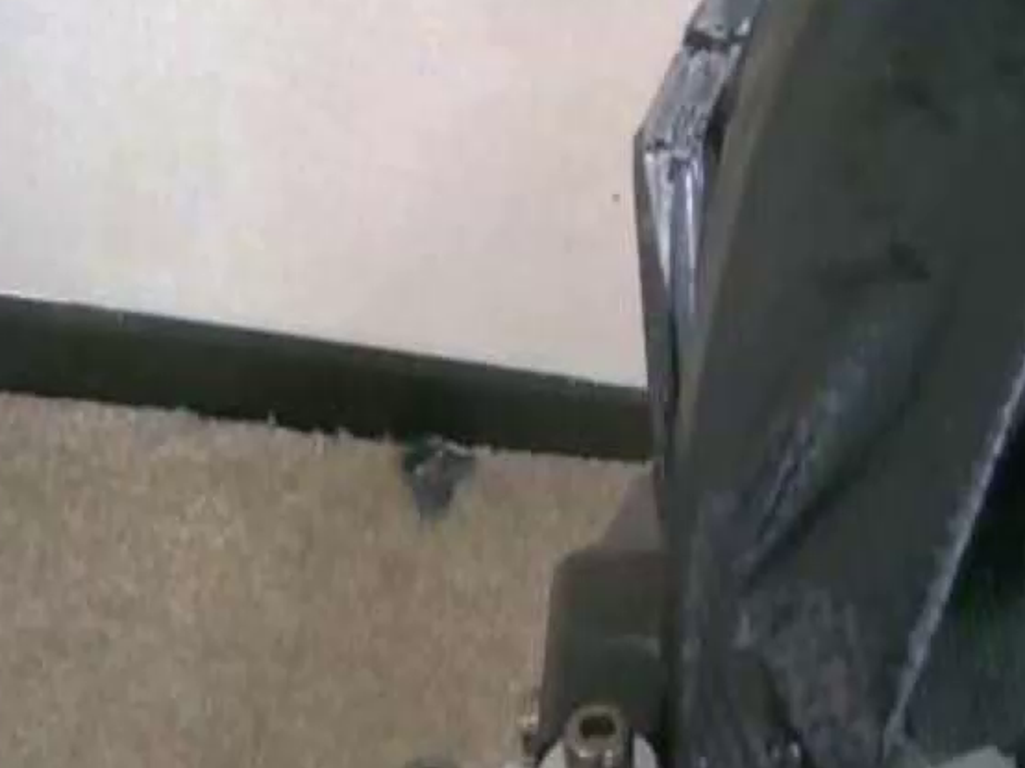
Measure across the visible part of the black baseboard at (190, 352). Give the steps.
Physical size ≈ 4.8 cm
Endpoints: (183, 408), (195, 322)
Size in pixels = sqrt((195 - 183)^2 + (408 - 322)^2) = 87 px
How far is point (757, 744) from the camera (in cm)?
9.5
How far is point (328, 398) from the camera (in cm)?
53.7
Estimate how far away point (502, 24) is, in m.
0.391
